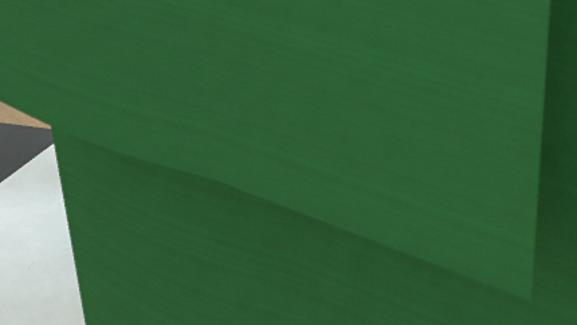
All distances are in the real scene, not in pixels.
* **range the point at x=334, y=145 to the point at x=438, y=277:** 0.050 meters
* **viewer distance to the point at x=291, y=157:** 0.297 meters
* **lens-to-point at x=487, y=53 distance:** 0.251 meters
